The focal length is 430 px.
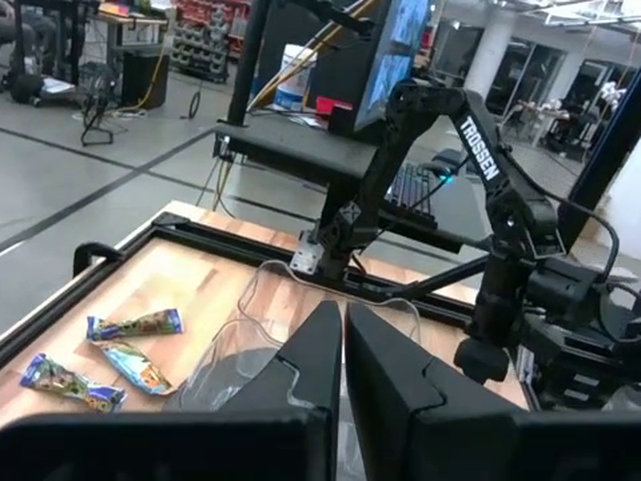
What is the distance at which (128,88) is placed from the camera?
358.7 cm

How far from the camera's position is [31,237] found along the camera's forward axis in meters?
1.94

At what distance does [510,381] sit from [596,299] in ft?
0.75

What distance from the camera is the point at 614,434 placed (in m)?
0.04

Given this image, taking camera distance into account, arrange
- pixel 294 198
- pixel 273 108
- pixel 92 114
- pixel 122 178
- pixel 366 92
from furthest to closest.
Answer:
pixel 92 114, pixel 294 198, pixel 122 178, pixel 273 108, pixel 366 92

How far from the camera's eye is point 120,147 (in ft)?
9.43

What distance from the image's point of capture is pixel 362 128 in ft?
3.58

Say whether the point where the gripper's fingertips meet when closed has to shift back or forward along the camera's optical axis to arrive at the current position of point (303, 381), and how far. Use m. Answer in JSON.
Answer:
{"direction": "back", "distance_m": 0.044}

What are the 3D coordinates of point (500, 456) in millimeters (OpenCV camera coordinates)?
(16, 19, 38)

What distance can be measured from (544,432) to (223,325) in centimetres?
60.0

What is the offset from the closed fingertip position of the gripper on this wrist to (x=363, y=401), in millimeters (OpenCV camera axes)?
(3, 11, -27)

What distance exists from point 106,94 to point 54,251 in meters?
2.06

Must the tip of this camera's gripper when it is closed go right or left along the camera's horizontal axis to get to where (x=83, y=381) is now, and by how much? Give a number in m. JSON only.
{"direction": "left", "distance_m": 0.279}

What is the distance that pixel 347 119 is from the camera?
1.13 m

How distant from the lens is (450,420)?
5.1 cm

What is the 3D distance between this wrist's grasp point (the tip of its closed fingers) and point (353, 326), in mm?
19

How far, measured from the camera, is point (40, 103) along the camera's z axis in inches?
125.36

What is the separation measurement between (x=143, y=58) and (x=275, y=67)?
2862 mm

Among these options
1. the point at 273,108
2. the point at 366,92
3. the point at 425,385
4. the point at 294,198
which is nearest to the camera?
the point at 425,385

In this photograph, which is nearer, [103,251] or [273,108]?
[103,251]

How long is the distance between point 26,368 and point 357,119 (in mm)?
827

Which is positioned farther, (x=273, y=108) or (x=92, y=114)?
(x=92, y=114)

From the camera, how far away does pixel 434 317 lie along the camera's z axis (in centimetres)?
72.7

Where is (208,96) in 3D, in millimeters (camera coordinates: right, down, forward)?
(-1065, -1364, 4076)

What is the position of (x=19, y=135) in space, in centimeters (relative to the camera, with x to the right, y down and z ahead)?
(-195.6, -68.1, 270.9)

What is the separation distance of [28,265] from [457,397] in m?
2.15

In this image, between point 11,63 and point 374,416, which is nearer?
point 374,416
